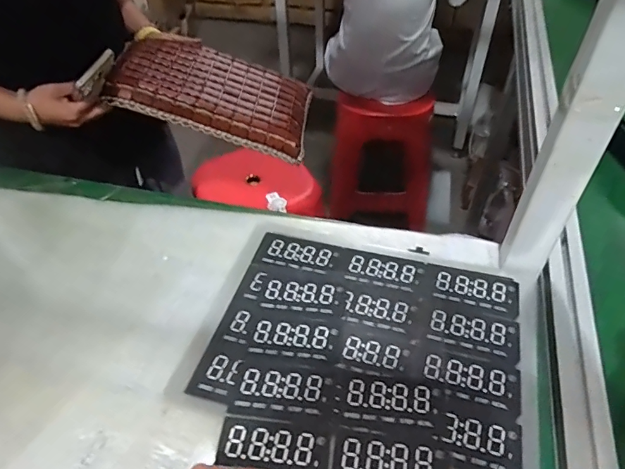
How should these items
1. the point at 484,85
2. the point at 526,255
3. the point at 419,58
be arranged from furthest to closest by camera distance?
the point at 484,85, the point at 419,58, the point at 526,255

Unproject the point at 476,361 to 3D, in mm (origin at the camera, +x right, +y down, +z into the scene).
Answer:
(153, 118, 409)

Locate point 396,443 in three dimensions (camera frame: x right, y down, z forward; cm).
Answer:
(6.9, 17.0, 35.7)

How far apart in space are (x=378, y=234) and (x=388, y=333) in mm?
143

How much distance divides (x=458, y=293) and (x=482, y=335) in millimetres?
53

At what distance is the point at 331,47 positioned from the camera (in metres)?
1.378

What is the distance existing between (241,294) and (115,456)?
182 millimetres

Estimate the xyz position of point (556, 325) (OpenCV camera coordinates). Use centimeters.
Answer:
(24.8, 9.2, 44.4)

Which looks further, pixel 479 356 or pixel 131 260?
pixel 131 260

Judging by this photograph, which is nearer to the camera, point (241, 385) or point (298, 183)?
point (241, 385)

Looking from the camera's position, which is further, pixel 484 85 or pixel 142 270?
pixel 484 85

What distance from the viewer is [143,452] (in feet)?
1.209

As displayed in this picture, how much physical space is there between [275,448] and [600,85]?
1.247 ft

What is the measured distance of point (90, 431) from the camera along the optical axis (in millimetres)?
379

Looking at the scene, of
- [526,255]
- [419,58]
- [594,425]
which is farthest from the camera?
[419,58]

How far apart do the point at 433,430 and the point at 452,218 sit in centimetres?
144.6

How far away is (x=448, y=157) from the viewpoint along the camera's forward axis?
205.1 centimetres

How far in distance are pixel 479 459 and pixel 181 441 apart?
243 millimetres

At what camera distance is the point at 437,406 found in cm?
37.8

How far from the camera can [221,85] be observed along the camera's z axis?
0.791m

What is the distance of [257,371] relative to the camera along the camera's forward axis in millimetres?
408

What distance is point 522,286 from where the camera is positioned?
0.468 meters

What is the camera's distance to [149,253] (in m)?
0.534
